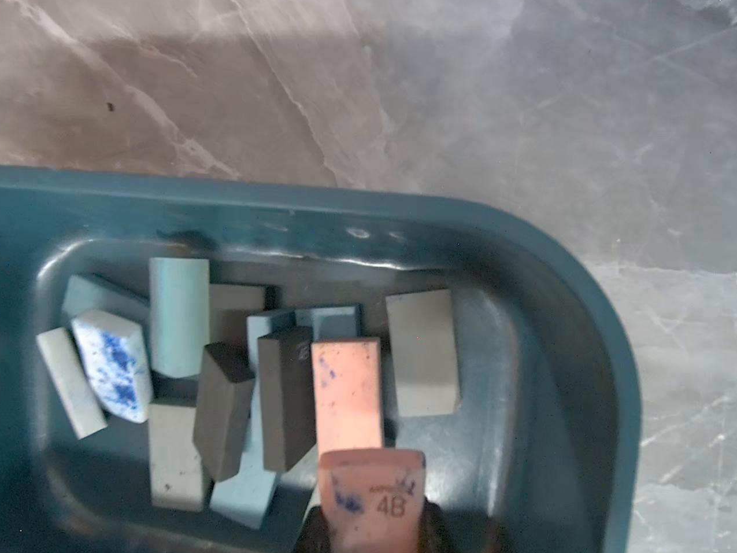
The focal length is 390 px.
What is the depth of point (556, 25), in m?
0.141
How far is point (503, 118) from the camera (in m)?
0.147
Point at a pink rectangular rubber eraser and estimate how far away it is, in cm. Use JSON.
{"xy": [344, 359], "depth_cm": 14.0}
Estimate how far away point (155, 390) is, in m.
0.174
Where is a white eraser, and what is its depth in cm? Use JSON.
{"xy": [109, 337], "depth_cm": 14.7}
